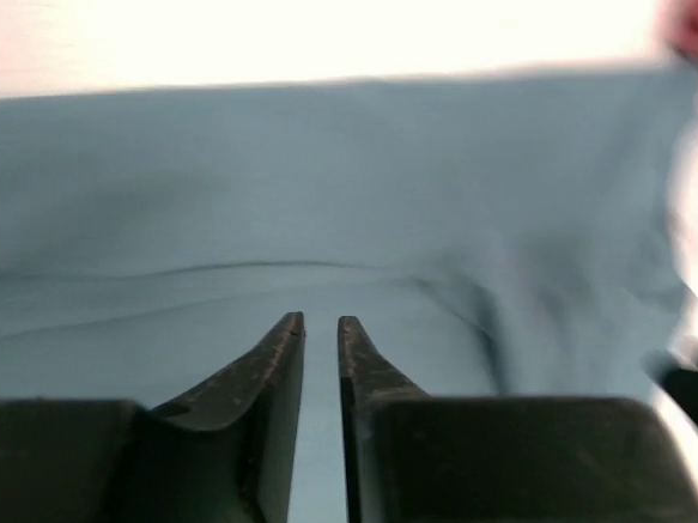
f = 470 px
Input: How do the point at column 147, row 324 and the point at column 536, row 329 compare, which is closer to the camera?
Options: the point at column 147, row 324 | the point at column 536, row 329
Output: the point at column 147, row 324
Input: Depth estimate for the point at column 23, row 22, please.
Options: 44.3 centimeters | 20.8 centimeters | 4.6 centimeters | 9.8 centimeters
Output: 20.8 centimeters
Input: How far is the point at column 133, row 414 from where the picture was taken?
Options: 3.7 centimeters | 5.6 centimeters
Output: 3.7 centimeters
Input: Depth to the point at column 272, row 196, please.
Options: 25.9 centimeters | 17.1 centimeters | 39.2 centimeters
Output: 25.9 centimeters
Input: Taking 50 centimeters as the threshold, is the point at column 308, row 117 beyond it from the camera?
Options: No | Yes
Output: No
Input: At what distance from the camera does the point at column 317, row 65 appear?
Options: 12.4 centimeters | 121.7 centimeters | 56.8 centimeters | 26.6 centimeters
Output: 26.6 centimeters
Input: Next, the distance between the point at column 147, row 324 and the point at column 308, row 117.
Options: 9.4 centimeters | 14.4 centimeters
Output: 14.4 centimeters
